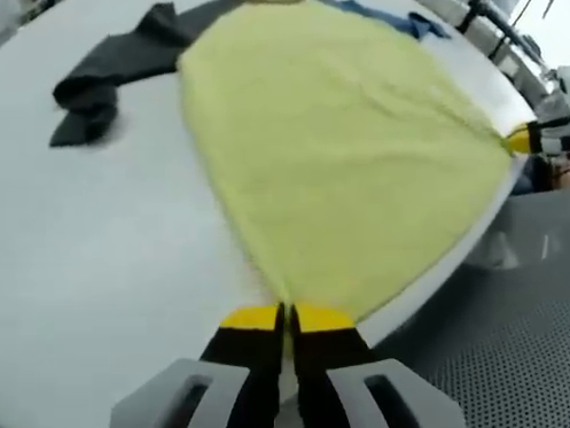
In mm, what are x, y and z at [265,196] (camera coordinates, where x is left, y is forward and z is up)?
(12, 152, 11)

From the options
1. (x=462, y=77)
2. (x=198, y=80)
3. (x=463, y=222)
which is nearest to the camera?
(x=463, y=222)

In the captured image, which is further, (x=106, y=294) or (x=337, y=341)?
(x=106, y=294)

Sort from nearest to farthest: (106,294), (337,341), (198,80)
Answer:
(337,341) → (106,294) → (198,80)

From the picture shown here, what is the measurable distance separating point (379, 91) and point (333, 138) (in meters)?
0.091

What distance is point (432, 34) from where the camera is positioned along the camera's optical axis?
1.085 ft

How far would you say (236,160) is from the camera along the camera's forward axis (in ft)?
0.523

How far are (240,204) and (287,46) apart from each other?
19.0 cm

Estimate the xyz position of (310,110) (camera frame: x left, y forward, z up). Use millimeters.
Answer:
(-20, 184, 83)

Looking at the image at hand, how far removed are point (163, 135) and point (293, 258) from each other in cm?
13.1

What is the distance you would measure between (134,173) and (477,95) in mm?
453

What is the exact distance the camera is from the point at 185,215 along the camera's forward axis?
142 mm

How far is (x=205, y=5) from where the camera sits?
24.6 centimetres

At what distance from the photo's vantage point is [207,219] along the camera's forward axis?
0.469 ft

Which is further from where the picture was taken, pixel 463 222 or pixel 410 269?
pixel 463 222

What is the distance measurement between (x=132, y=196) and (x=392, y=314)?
0.186m

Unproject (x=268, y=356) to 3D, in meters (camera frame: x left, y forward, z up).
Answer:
(0.006, 0.075, -0.050)

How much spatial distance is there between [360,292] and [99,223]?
6.96 inches

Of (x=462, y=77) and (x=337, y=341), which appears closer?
(x=337, y=341)

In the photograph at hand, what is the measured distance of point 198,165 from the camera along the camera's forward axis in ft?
0.512

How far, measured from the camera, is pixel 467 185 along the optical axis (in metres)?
0.181

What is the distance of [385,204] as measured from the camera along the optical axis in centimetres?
16.0

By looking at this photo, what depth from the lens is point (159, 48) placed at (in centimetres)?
19.9
